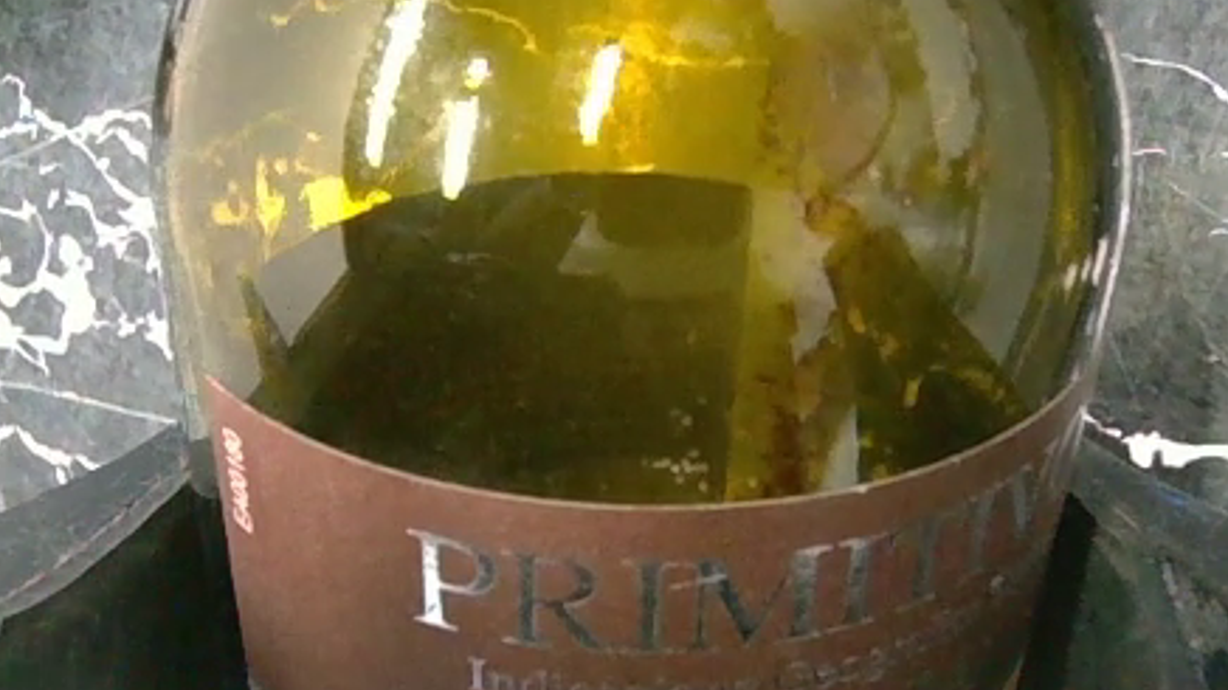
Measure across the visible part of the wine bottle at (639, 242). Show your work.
Real size ~ 6.4 cm
Edge pixels: (167, 242), (1119, 242)
Size in the image = 1119 - 167 = 952 px
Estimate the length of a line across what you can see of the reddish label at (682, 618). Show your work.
Real size ~ 5.7 cm
Edge pixels: (241, 615), (1029, 622)
Size in the image = sqrt((1029 - 241)**2 + (622 - 615)**2) = 788 px
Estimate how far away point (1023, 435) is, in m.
0.08
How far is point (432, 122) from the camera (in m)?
0.07
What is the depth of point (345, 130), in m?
0.07
